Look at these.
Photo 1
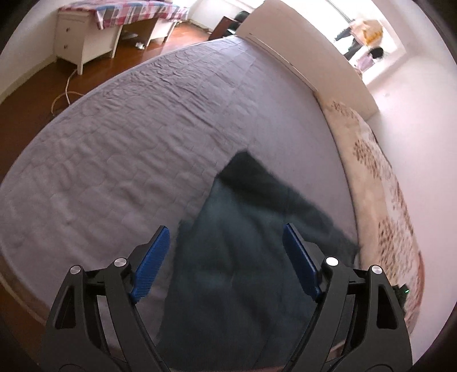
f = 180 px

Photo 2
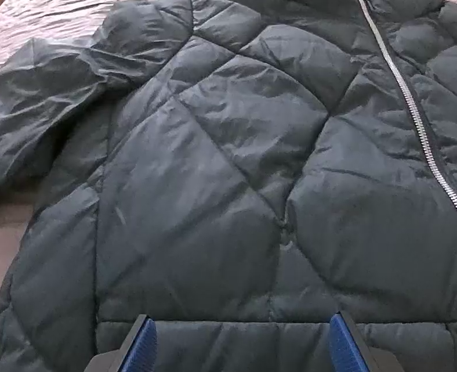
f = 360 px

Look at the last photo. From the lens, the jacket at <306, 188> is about 7.5 in away.
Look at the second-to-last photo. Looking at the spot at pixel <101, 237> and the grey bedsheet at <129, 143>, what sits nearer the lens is the spot at pixel <101, 237>.
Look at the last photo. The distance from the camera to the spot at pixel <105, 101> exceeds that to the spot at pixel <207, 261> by 3.2 in.
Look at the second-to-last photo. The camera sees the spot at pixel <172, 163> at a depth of 10.6 in.
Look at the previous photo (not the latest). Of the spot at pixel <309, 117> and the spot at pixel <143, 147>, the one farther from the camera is the spot at pixel <309, 117>.
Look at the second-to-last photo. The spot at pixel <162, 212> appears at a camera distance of 8.9 in.
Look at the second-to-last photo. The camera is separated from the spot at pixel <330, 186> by 23.4 in.
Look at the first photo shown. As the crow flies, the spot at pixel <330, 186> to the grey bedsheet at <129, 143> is 26.3 in.
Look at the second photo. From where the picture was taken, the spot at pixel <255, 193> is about 7.5 in away.
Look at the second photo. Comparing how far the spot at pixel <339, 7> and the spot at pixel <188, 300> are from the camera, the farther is the spot at pixel <339, 7>.
